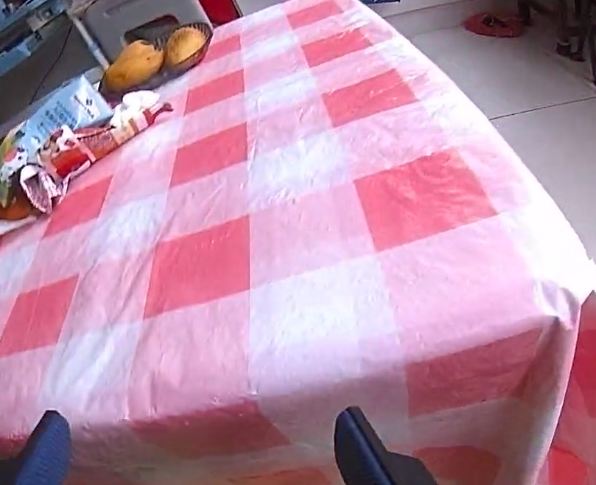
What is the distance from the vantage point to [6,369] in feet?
0.682

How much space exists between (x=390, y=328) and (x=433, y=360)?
0.064ft

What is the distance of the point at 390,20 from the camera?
128.6 cm

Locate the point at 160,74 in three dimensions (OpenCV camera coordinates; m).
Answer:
(-0.136, -0.181, 0.443)

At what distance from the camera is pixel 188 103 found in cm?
37.6

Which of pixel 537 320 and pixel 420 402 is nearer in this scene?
pixel 537 320

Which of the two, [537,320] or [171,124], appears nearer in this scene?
[537,320]

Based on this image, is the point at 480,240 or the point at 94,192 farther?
the point at 94,192

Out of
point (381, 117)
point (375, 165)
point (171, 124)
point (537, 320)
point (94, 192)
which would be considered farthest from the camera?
point (171, 124)

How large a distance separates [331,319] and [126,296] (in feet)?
0.369

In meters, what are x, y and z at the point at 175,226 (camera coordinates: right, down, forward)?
(-0.069, -0.010, 0.250)

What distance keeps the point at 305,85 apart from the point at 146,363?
23.1 centimetres

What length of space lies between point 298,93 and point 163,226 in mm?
143

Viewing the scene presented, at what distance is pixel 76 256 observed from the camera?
0.878 ft

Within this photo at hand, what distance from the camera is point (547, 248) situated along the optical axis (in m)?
0.159

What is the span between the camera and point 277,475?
247 millimetres

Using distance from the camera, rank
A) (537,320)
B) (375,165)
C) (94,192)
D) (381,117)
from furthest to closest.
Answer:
(94,192), (381,117), (375,165), (537,320)

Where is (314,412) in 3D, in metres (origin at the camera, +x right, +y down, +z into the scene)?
(0.008, 0.064, 0.166)

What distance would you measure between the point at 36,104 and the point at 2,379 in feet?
4.562

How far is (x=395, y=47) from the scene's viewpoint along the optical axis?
12.73 inches

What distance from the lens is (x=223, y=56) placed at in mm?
433

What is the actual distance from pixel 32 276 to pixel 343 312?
21.9 cm

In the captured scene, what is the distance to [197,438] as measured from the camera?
0.173m
